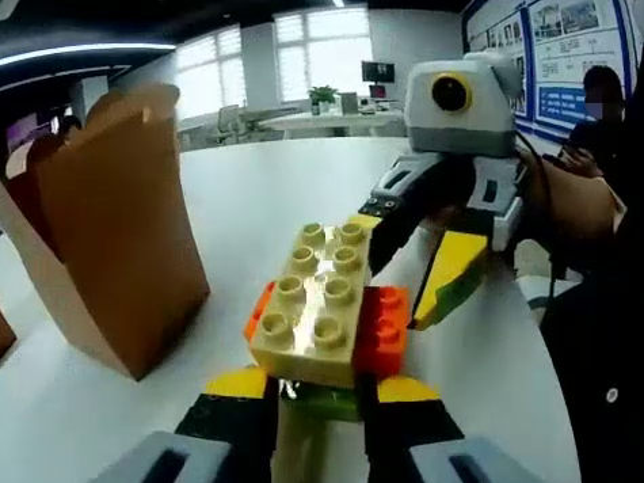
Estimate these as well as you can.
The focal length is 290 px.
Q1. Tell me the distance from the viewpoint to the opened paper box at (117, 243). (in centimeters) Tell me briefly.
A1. The opened paper box at (117, 243) is at a depth of 11.5 cm.

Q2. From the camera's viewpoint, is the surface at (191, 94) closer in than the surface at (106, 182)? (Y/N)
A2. N

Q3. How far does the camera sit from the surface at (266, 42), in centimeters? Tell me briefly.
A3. Looking through the camera, the surface at (266, 42) is about 387.0 cm away.

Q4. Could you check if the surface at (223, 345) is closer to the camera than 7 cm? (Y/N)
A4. N

